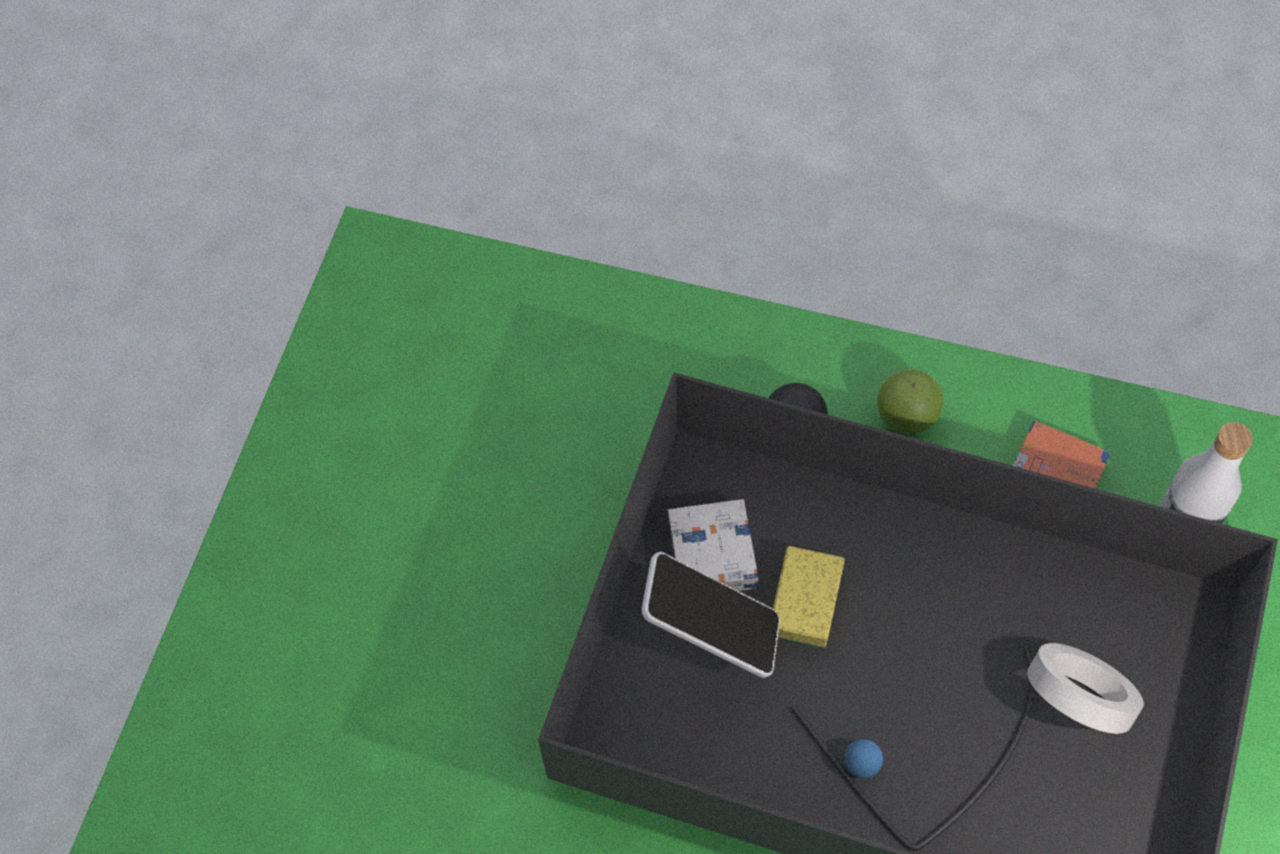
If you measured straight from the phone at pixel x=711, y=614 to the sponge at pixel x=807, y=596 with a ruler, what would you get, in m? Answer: 0.12 m
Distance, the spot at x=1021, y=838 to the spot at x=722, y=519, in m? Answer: 0.42 m
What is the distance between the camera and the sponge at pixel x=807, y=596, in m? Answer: 1.78 m
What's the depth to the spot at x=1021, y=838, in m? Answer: 1.70 m
